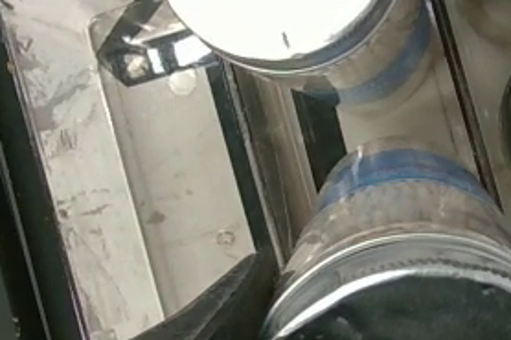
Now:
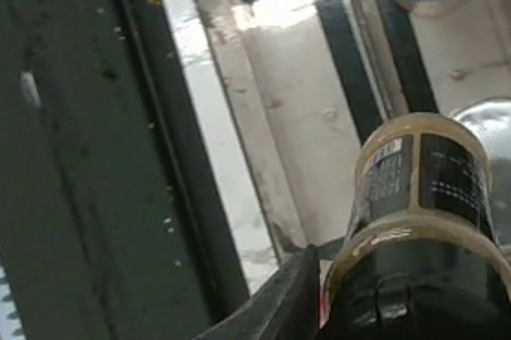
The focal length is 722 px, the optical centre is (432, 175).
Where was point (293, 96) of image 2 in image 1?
[179, 209]
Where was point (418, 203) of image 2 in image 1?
moved
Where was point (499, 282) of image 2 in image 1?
moved
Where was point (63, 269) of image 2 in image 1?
out of view
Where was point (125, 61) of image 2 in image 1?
out of view
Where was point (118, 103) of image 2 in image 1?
out of view
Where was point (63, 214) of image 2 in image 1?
out of view
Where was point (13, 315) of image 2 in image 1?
out of view
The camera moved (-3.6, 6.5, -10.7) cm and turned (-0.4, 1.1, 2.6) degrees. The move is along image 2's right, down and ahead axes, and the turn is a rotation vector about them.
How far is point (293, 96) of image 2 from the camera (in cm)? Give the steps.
Match in image 1: (179, 209)
Lens distortion: small
Corrected for the turn = (179, 209) rotated by (0.4, -1.1, -2.6) degrees = (165, 216)
Parallax in x = 165 − 293 = -128 px
Pixels from centre = 165 − 432 = -267 px
Depth = (focal length × move right − pixels from centre × move ahead) ÷ parallax = (722 × (-3.6) − (-267) × (-10.7)) ÷ (-128) = (-2599.2 − 2856.9) ÷ (-128) = -5456.1 ÷ (-128) = 42.6 cm
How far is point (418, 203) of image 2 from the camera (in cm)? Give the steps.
Match in image 1: it moved, so can't triangulate
Depth ≈ 15.5 cm
